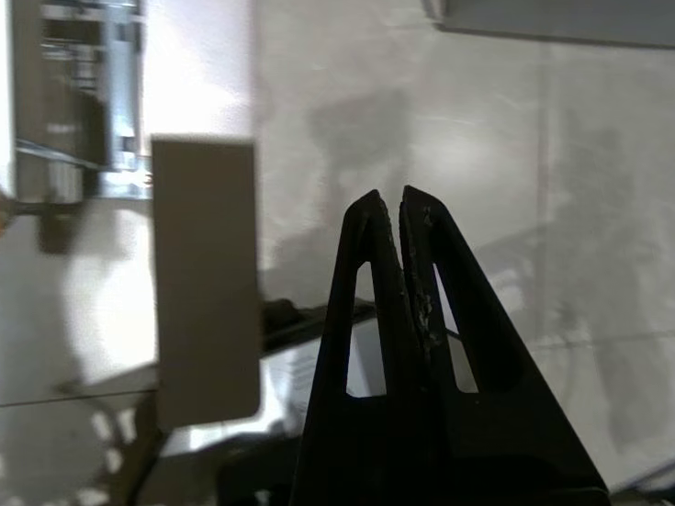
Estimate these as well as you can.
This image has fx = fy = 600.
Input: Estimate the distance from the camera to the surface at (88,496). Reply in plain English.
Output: The surface at (88,496) sits 83.3cm from the camera.
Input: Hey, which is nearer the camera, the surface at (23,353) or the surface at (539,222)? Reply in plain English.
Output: Of the surface at (23,353) and the surface at (539,222), nearest the camera position is the surface at (23,353).
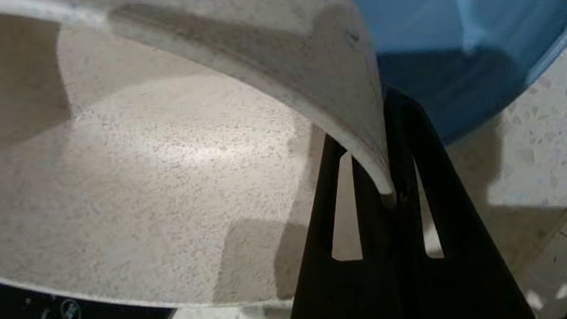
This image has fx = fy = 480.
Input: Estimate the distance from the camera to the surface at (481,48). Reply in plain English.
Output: The surface at (481,48) sits 13.4cm from the camera.
